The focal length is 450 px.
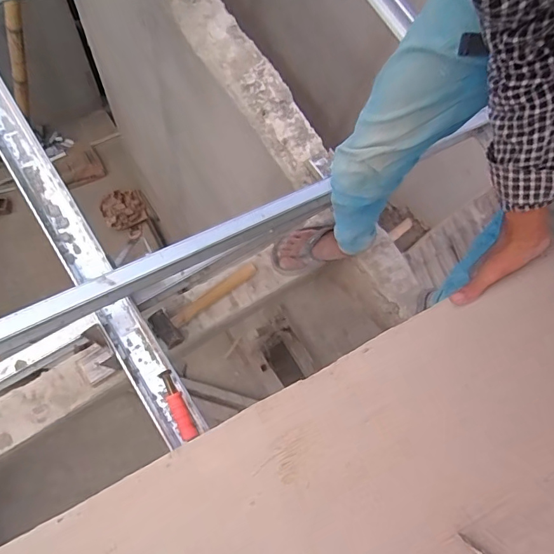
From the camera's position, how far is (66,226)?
36.57 inches

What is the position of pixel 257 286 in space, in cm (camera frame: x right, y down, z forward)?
(-4.9, 2.3, 112.1)

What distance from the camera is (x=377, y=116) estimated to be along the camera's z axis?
62.3 centimetres

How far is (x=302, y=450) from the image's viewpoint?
0.427m

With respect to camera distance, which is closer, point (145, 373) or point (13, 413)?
point (145, 373)

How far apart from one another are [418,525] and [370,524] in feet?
0.114

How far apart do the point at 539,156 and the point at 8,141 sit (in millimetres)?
999

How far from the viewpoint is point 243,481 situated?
423 millimetres

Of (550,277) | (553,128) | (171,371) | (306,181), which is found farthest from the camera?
(306,181)

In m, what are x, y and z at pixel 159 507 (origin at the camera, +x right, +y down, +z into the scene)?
(-0.118, 0.233, 0.450)

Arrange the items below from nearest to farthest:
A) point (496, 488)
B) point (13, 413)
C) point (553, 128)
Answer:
point (496, 488) → point (553, 128) → point (13, 413)

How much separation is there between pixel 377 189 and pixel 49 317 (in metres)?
0.562

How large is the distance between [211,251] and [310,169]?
0.475 metres

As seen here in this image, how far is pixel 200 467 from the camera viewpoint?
18.82 inches

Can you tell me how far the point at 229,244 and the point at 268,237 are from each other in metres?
0.155

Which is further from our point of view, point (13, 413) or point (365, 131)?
point (13, 413)

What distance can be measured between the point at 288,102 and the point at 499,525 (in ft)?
3.826

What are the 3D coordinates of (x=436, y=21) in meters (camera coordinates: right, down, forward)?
(0.191, -0.307, 0.535)

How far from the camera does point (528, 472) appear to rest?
0.984ft

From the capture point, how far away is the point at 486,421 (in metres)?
0.361

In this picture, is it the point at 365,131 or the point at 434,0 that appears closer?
the point at 434,0

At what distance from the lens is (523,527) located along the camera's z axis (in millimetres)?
268

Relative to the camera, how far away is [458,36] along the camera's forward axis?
1.702ft
